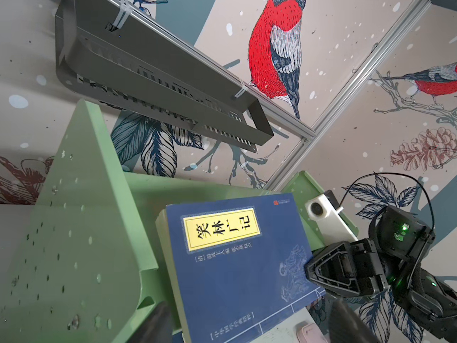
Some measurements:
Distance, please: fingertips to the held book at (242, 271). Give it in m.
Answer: It's 0.164m.
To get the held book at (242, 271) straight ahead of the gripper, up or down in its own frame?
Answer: Go down.
